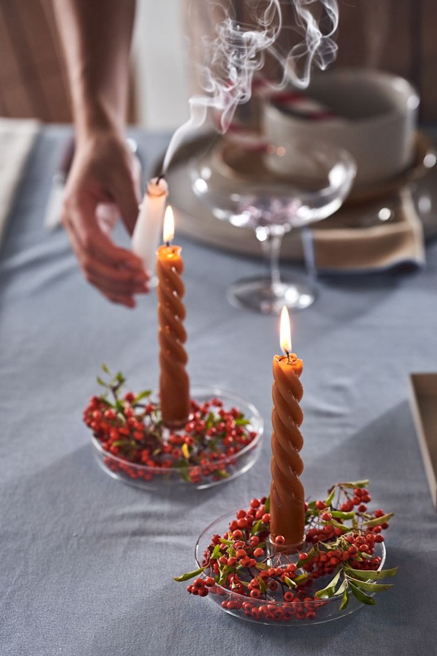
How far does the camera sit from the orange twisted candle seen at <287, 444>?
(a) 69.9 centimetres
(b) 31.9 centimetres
(a) 69.9 centimetres
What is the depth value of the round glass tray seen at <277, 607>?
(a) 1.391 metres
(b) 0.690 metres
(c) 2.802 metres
(b) 0.690 metres
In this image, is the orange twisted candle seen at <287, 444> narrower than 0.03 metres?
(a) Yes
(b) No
(a) Yes
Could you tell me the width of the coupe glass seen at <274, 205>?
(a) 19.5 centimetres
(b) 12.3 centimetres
(b) 12.3 centimetres
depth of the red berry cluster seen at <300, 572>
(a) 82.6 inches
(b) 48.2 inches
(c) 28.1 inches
(c) 28.1 inches
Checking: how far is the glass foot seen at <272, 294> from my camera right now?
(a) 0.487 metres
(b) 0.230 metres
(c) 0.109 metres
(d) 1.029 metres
(d) 1.029 metres
